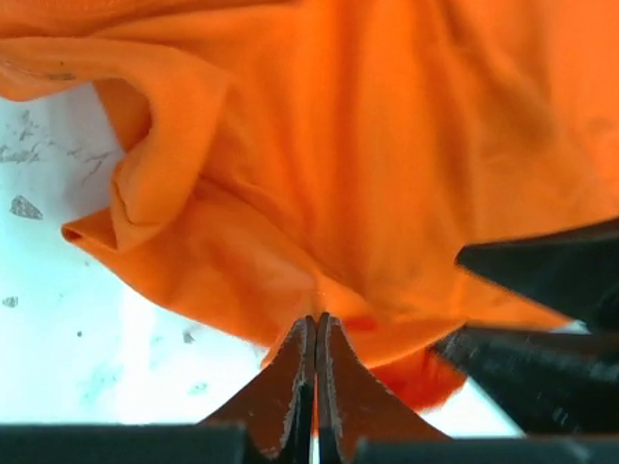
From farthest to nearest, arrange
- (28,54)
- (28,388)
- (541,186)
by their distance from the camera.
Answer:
(541,186) > (28,388) > (28,54)

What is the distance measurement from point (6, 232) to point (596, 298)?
0.829ft

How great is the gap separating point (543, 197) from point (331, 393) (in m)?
0.31

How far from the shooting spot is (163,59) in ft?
0.57

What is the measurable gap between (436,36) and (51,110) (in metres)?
0.19

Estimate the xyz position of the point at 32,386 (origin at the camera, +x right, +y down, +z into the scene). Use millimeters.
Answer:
(-103, 58, 200)

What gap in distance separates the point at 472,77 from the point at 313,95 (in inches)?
4.11

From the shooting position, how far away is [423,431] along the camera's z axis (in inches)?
3.08

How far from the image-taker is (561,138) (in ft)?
1.15

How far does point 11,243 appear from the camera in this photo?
0.623 ft

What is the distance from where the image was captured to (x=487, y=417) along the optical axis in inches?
14.54

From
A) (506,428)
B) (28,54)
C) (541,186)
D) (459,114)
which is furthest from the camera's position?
(506,428)

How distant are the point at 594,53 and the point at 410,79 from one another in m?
0.17

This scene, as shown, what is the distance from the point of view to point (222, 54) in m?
0.22

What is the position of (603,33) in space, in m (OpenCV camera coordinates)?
(0.200, -0.135, 0.367)

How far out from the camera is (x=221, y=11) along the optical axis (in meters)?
0.21

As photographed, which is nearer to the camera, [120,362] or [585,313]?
[120,362]

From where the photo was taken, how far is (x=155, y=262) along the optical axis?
0.21 m

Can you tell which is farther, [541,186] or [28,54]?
[541,186]

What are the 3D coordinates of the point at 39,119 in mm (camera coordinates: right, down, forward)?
(-93, -39, 190)

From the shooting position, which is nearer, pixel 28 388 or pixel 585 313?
pixel 28 388

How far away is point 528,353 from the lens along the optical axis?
0.21 m

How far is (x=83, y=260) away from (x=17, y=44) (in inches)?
3.16
